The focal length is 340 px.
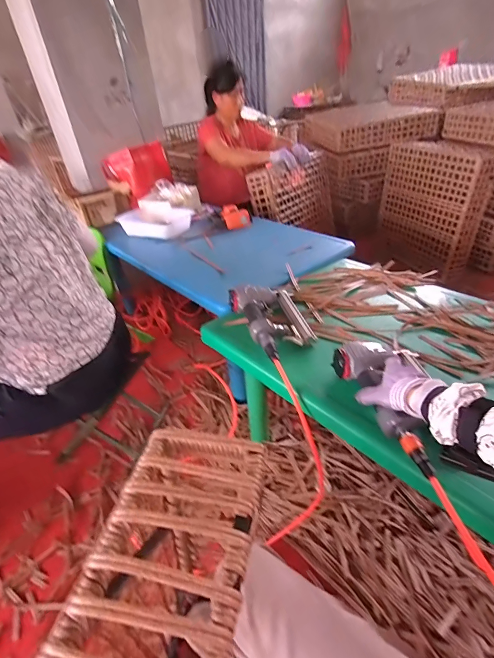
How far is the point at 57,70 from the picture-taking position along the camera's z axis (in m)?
1.52

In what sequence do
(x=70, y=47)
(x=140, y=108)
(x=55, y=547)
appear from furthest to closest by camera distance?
(x=140, y=108), (x=70, y=47), (x=55, y=547)

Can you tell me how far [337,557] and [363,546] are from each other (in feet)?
0.23

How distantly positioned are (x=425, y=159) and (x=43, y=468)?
222.4 cm

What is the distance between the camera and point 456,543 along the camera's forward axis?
793mm

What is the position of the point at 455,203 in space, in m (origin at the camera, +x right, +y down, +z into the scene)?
(1.034, -0.621, 1.714)

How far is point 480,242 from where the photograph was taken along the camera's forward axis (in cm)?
189.5

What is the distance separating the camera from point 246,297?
2.816ft

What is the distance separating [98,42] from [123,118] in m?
0.27

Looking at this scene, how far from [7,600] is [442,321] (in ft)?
3.99

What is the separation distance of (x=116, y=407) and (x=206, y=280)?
0.62m

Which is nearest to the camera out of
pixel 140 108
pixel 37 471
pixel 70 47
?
pixel 37 471

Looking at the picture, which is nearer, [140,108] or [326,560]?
[326,560]

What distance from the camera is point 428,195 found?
185.8 cm

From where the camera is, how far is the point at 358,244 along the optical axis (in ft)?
6.96

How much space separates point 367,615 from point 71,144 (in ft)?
6.92

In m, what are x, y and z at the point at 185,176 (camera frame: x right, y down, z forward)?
(-0.399, -0.989, 2.303)

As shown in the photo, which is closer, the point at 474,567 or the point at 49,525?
the point at 474,567

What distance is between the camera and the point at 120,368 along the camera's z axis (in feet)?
3.38

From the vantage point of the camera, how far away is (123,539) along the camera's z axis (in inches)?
11.99

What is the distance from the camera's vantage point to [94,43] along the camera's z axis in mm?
1548

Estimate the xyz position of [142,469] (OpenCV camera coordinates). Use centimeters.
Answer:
(-11.1, 15.1, 36.0)

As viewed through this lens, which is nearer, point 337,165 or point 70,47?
point 70,47
